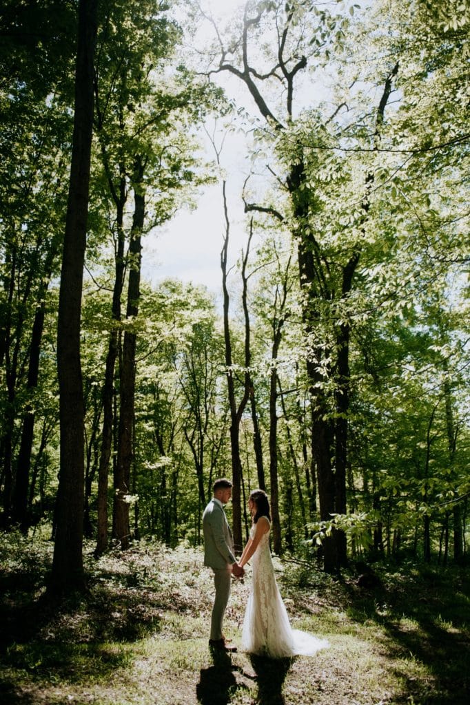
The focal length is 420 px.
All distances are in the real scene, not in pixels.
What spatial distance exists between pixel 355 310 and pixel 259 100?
39.1ft

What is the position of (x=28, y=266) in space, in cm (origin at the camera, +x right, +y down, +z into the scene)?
(-830, -348, 1684)

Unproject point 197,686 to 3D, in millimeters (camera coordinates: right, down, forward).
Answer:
(-413, 3667, 4602)

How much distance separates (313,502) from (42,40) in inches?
960

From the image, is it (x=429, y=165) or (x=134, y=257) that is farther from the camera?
(x=134, y=257)

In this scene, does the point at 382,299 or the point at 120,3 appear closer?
the point at 382,299

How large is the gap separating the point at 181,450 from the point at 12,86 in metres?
25.4

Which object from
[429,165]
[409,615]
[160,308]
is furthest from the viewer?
[160,308]

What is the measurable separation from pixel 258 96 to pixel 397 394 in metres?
13.2

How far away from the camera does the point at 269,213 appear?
53.1 feet

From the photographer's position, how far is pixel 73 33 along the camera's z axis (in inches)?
351

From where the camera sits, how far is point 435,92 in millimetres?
7215

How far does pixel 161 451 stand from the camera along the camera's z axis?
29.4m

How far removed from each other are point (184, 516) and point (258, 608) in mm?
30831

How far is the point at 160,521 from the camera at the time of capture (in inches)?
1323

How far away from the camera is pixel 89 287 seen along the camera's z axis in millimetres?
15609

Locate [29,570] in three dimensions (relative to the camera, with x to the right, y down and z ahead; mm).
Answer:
(-4404, 4685, 9000)

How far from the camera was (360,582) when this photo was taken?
11.1m

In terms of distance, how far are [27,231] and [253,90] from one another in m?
9.01

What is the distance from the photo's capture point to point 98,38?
9836 mm

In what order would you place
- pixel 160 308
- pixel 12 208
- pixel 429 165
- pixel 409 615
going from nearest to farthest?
pixel 429 165
pixel 409 615
pixel 12 208
pixel 160 308

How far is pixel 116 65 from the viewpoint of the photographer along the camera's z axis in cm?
1077

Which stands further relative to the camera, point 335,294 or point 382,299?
point 335,294
